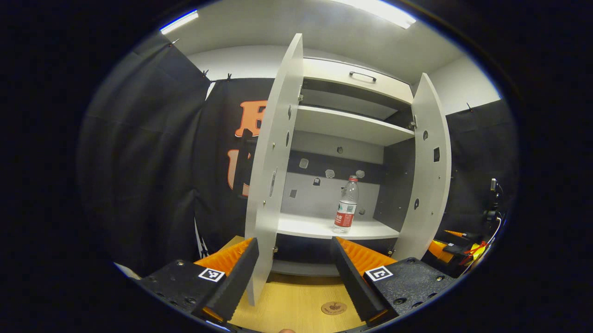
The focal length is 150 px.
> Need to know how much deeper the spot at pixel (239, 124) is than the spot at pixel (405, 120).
The gap is 41.0 cm.
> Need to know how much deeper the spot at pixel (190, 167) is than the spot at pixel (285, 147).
The gap is 44.9 cm.
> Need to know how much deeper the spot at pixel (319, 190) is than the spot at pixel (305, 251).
The gap is 14.0 cm.
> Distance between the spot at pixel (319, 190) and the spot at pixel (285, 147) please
Just about 42.6 cm.
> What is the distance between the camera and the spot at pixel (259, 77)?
About 97.6 cm from the camera.
